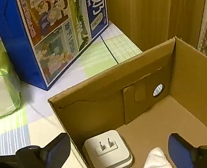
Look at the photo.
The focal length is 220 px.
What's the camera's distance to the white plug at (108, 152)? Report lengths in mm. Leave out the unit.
303
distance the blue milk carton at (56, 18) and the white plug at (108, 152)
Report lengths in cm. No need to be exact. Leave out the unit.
27
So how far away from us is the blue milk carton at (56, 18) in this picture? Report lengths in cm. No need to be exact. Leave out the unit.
41
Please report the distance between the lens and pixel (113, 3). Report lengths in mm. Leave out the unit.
626
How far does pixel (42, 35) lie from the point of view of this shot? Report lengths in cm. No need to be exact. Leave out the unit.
39
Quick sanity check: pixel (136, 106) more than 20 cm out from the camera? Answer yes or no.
yes
